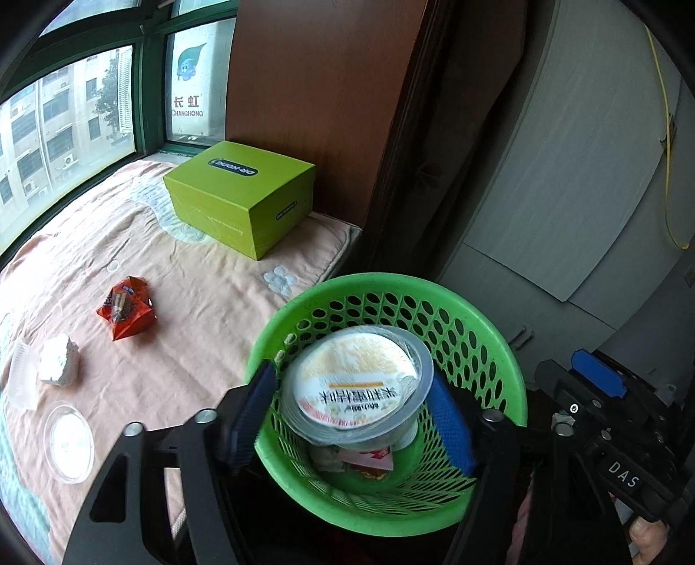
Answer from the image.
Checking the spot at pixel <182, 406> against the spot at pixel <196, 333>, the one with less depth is the spot at pixel <182, 406>.
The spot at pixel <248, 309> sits 29.2 cm from the camera.
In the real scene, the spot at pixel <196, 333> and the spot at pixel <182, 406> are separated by 8.5 cm, point to point.
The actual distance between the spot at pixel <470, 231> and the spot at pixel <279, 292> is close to 48.7 cm.
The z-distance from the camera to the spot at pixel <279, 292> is 31.9 cm.
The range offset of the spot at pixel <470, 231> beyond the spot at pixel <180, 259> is 25.9 cm.
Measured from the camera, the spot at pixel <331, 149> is 35.8 cm away.
